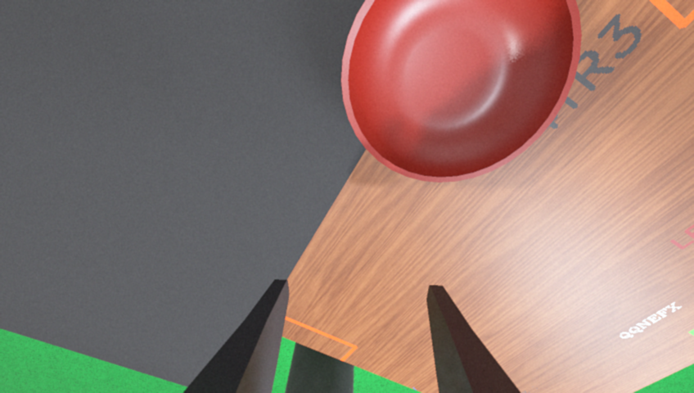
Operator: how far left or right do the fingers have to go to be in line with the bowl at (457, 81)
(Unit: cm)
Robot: Probably 4.8 centimetres right.
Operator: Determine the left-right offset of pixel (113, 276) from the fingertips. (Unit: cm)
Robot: 19.3 centimetres left or so.
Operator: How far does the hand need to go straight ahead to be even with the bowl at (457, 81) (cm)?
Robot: I'd say 6.8 centimetres.
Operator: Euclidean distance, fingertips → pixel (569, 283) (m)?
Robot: 0.182 metres in a straight line.
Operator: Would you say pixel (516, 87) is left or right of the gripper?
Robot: Pixel (516, 87)? right.
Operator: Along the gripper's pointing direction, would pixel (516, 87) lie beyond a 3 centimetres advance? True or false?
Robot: true
